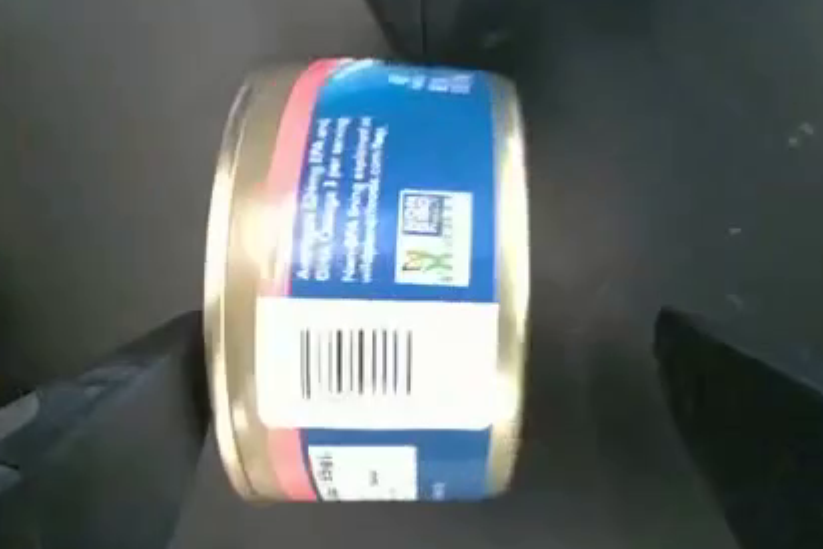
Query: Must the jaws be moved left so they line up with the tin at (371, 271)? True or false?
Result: True
